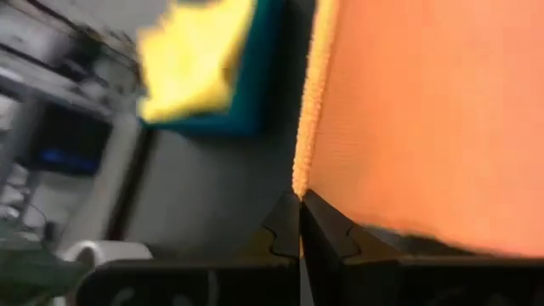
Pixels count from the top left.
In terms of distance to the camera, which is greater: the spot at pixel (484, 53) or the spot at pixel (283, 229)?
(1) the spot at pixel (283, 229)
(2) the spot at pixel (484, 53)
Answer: 2
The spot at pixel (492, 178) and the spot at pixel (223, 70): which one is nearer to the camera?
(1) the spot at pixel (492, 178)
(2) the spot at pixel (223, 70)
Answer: 1
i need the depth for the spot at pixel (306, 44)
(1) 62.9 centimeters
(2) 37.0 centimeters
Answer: 2
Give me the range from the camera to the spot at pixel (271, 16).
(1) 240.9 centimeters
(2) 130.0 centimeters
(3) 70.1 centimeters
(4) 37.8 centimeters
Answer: 4
